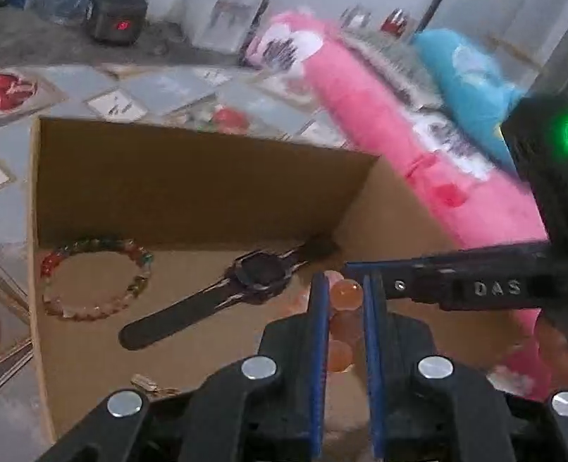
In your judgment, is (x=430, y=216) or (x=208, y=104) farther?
(x=208, y=104)

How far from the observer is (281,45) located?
89.7 cm

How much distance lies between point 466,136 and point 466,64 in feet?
0.56

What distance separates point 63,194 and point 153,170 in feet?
0.23

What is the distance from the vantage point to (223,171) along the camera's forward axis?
33.2 centimetres

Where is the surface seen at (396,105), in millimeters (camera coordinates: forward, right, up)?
(770, 209, 235)

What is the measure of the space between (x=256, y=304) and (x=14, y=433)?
216mm

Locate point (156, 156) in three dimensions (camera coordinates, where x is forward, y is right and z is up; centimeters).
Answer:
(29.7, -9.2, 5.0)

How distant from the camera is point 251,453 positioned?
0.221 ft

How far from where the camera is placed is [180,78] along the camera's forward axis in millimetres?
584

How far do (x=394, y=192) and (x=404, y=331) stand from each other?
0.30 metres

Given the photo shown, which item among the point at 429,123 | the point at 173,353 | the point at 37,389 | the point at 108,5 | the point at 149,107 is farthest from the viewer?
the point at 108,5

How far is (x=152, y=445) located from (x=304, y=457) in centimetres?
2.7

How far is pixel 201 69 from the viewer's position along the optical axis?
0.64 metres

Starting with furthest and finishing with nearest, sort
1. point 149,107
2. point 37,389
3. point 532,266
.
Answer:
1. point 149,107
2. point 37,389
3. point 532,266

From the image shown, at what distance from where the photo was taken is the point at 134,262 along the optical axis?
33.0 cm

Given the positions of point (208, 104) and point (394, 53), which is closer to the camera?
point (208, 104)

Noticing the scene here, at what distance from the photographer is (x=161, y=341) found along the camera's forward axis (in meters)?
0.29

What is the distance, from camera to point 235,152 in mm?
325

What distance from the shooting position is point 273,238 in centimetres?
41.1

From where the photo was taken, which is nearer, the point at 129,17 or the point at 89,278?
the point at 89,278

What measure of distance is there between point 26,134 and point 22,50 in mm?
1328

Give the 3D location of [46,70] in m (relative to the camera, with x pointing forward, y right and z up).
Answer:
(0.461, -0.308, 0.188)
